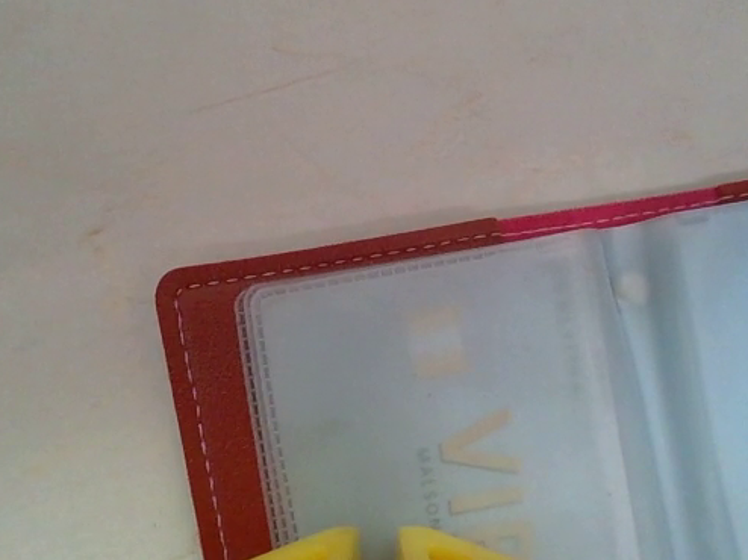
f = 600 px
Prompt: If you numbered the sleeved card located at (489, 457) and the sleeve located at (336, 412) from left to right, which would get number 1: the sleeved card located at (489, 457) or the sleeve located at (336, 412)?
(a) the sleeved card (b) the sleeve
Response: b

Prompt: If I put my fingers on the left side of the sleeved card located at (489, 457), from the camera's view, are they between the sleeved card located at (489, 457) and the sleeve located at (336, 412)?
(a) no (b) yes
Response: b

